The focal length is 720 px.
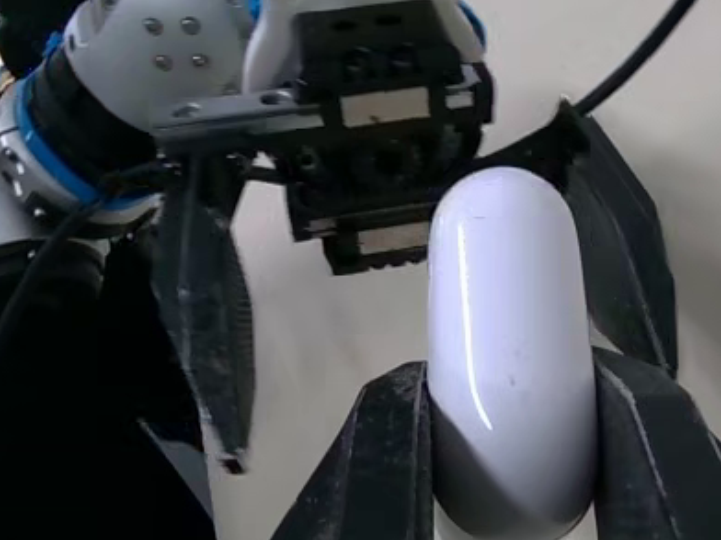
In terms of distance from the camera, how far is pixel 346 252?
190 mm

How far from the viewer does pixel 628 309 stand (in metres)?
0.137

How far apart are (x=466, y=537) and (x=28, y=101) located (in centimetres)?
25.5

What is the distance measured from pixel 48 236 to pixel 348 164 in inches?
6.70

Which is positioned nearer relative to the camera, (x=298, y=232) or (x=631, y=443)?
(x=631, y=443)

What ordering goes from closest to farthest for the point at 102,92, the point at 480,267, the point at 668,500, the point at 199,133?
the point at 668,500 < the point at 480,267 < the point at 199,133 < the point at 102,92

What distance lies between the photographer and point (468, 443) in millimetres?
77

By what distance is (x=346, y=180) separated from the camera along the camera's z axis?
171 mm

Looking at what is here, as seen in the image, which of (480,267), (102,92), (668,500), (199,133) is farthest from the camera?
(102,92)

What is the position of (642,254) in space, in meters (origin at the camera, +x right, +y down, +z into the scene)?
(0.057, -0.003, 0.138)

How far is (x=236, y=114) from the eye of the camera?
15.9 centimetres

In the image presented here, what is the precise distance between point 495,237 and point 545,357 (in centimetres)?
1.9

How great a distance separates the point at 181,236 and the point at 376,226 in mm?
51

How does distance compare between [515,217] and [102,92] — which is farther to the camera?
[102,92]

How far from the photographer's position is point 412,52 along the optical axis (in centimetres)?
15.8

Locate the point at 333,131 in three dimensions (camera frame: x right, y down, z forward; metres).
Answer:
(-0.006, -0.030, 0.160)

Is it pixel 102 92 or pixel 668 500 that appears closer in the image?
pixel 668 500

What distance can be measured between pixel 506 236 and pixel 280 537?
47mm

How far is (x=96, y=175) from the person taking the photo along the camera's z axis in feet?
0.913

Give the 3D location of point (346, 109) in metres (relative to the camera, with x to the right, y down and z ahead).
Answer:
(-0.003, -0.035, 0.157)

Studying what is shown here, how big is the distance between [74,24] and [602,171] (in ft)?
0.601

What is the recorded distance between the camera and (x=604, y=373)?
0.082m

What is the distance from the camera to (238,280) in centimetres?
15.9
